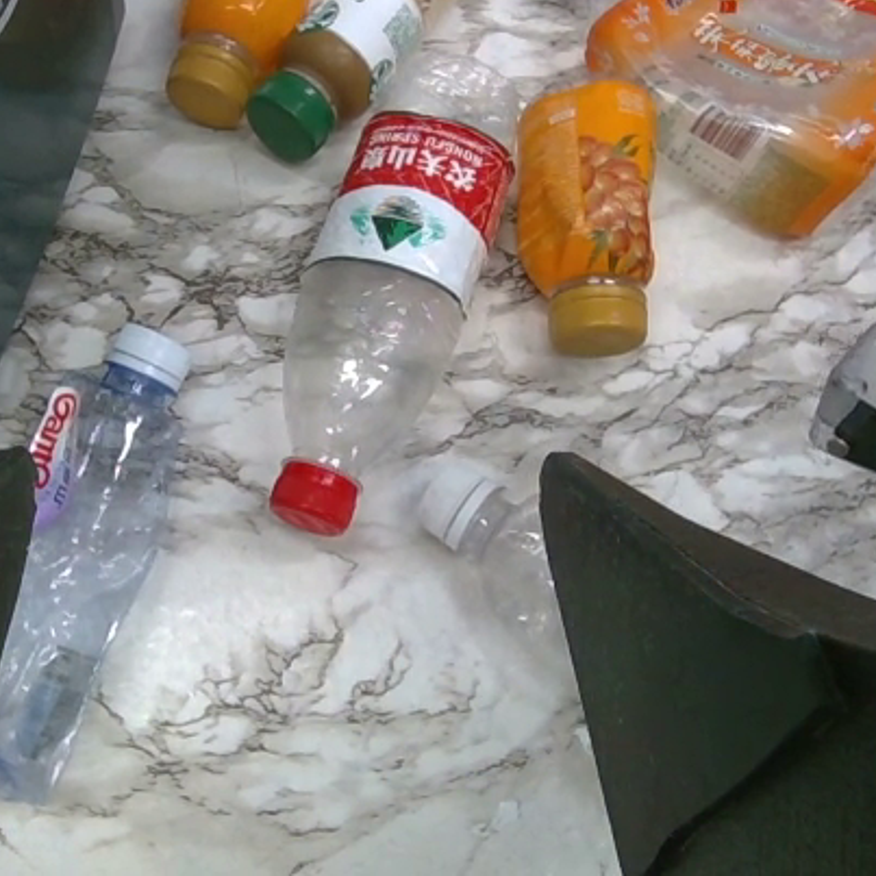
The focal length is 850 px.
Q1. Picture a shutter sliding down over the image from the top. Which gets covered first: the pale-capped bottle seen at column 79, row 570 or the red-capped bottle seen at column 383, row 290?
A1. the red-capped bottle

Q2. Plotting raw top-origin pixel (x, y) centers on a standard y-up chart, which point sits nearer the chart's top, the red-capped bottle seen at column 383, row 290 or the pale-capped bottle seen at column 79, row 570?
A2. the pale-capped bottle

Q3. Suppose the image were accidentally flipped horizontally. Would the red-capped bottle seen at column 383, row 290 then show up to the right or left of the pale-capped bottle seen at column 79, row 570?
A3. left

